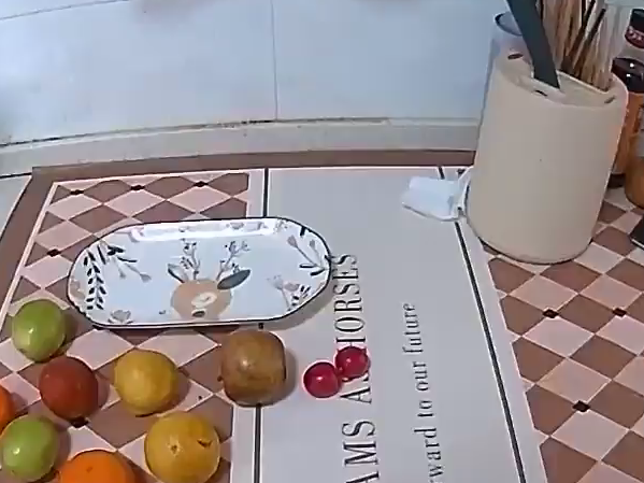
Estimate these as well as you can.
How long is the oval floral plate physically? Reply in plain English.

The span of the oval floral plate along its longest direction is 11.0 inches.

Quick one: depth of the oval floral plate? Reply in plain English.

Along the camera's viewing axis, the oval floral plate is 27.7 inches out.

